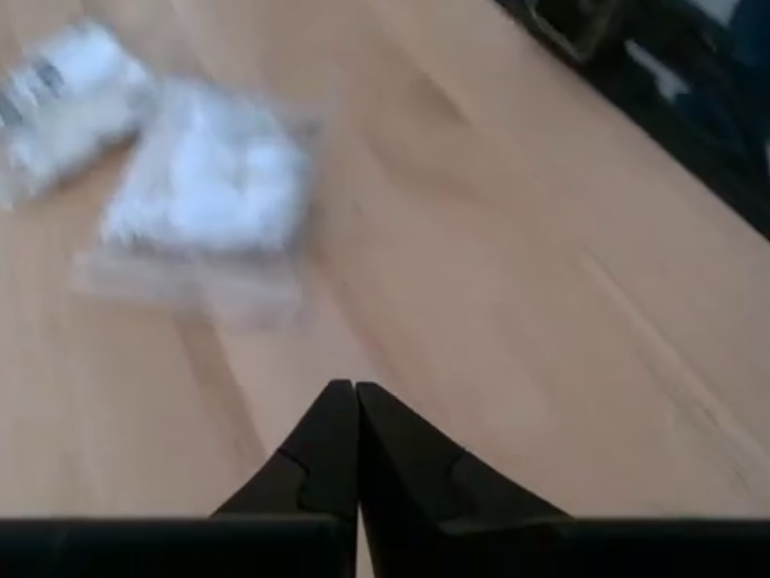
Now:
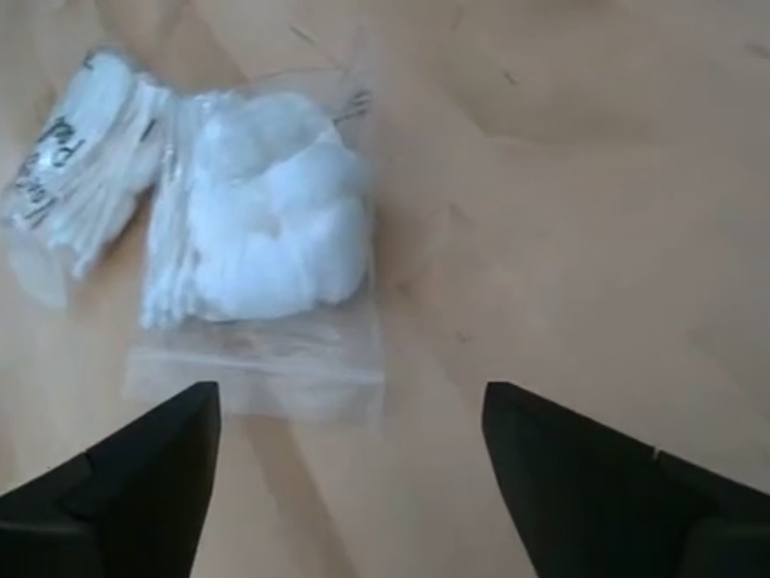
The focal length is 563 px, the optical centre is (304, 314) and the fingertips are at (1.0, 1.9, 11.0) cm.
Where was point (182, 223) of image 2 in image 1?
[165, 167]
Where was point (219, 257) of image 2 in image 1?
[193, 196]
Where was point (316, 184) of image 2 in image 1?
[279, 164]
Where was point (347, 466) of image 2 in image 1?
[260, 355]
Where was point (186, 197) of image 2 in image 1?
[170, 150]
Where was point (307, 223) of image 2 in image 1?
[269, 186]
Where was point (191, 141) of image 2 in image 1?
[181, 114]
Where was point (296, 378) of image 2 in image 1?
[229, 292]
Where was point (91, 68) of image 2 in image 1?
[83, 31]
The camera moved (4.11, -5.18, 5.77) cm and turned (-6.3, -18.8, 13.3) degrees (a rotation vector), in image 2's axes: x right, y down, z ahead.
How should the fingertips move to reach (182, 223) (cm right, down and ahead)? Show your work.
In image 1: (165, 167)
Lens distortion: small
Corrected for the turn = (165, 167) rotated by (6.3, 18.8, -13.3) degrees = (313, 120)
Shift in x = 313 - 182 = 131 px
Pixels from centre = 313 - 304 = 9 px
Depth = (focal length * move right - pixels from centre * move ahead) / shift = (563 * 4.11 - 9 * 5.77) / 131 = (2313.93 - 51.93) / 131 = 2262 / 131 = 17.3 cm
Right of the camera = (x - centre x) * depth / focal length = (182 - 304) * 17.3 / 563 = -3.7 cm
Down from the camera = (y - centre y) * depth / focal length = (223 - 314) * 17.3 / 563 = -2.8 cm
Offset = (right, down, depth) - fingertips = (-3.7, -2.8, 17.3) - (1.0, 1.9, 11.0) = (-4.7, -4.7, 6.3) cm
Between the fingers? no
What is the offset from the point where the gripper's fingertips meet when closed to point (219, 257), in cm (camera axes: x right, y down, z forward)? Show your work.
In image 1: (193, 196)
Lens distortion: small
Corrected for the turn = (193, 196) rotated by (6.3, 18.8, -13.3) degrees = (346, 140)
Shift in x = 346 - 219 = 127 px
Pixels from centre = 346 - 304 = 42 px
Depth = (focal length * move right - pixels from centre * move ahead) / shift = (563 * 4.11 - 42 * 5.77) / 127 = (2313.93 - 242.34) / 127 = 2071.59 / 127 = 16.3 cm
Right of the camera = (x - centre x) * depth / focal length = (219 - 304) * 16.3 / 563 = -2.5 cm
Down from the camera = (y - centre y) * depth / focal length = (257 - 314) * 16.3 / 563 = -1.7 cm
Offset = (right, down, depth) - fingertips = (-2.5, -1.7, 16.3) - (1.0, 1.9, 11.0) = (-3.5, -3.6, 5.3) cm
Between the fingers? no
